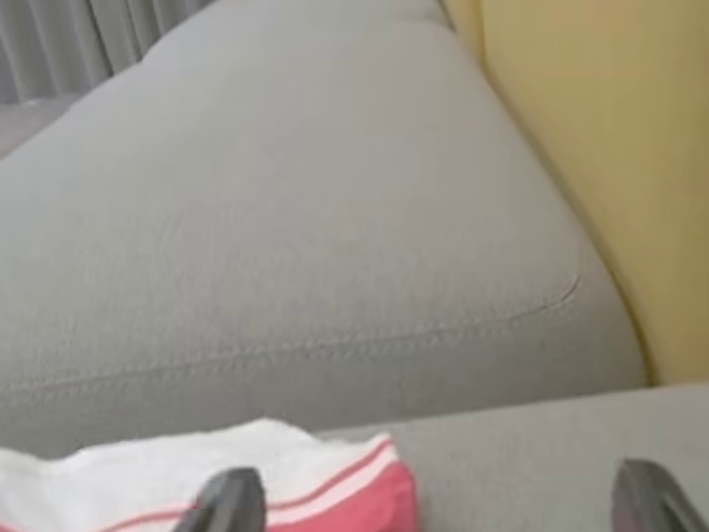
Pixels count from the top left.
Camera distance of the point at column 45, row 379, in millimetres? ~496 mm
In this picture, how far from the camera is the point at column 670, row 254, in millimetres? ~481 mm
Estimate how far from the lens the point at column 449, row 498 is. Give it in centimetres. ~25.8 cm
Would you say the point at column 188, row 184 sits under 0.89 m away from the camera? yep
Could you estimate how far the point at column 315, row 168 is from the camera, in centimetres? ~69.0 cm
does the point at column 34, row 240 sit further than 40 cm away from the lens yep
